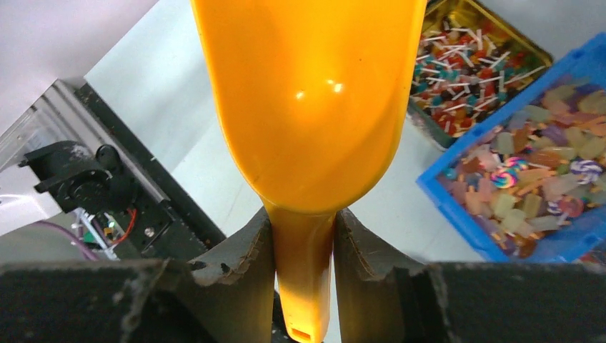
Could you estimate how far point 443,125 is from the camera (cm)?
The range from the camera to point 443,125 is 43.3 centimeters.

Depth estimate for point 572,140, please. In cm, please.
The z-distance from the camera to point 572,140 is 34.3 centimeters.

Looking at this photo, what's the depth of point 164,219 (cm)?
Point 164,219 sits 48.7 centimeters from the camera.

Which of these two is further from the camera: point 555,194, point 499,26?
Between point 555,194 and point 499,26, the more distant from the lens is point 499,26.

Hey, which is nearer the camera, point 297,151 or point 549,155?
The nearer to the camera, of point 297,151 and point 549,155, is point 297,151.

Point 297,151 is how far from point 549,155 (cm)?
The distance separating point 549,155 and point 297,151 is roughly 37.5 centimeters.

